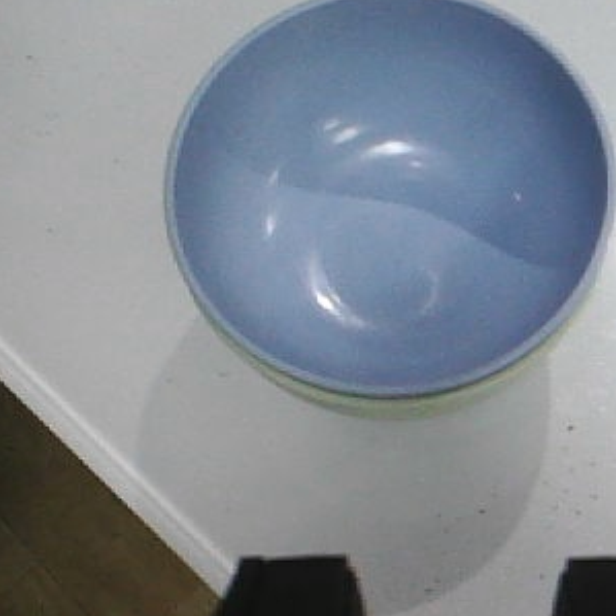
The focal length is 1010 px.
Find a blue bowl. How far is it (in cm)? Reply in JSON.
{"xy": [388, 178], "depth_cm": 35.9}
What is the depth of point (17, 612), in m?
1.047
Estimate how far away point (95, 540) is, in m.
1.080
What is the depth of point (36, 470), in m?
1.113
